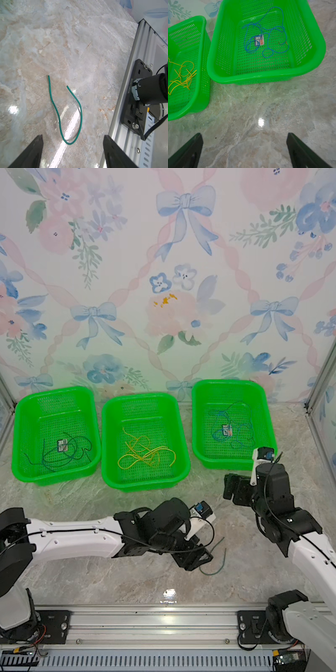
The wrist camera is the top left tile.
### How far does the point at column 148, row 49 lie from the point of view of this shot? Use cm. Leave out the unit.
36.0

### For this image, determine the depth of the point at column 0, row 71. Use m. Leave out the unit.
0.132

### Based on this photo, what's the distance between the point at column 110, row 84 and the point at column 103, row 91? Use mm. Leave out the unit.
29

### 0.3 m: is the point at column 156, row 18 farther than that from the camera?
Yes

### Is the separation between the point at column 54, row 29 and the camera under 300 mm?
Yes

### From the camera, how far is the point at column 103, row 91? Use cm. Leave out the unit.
22.2

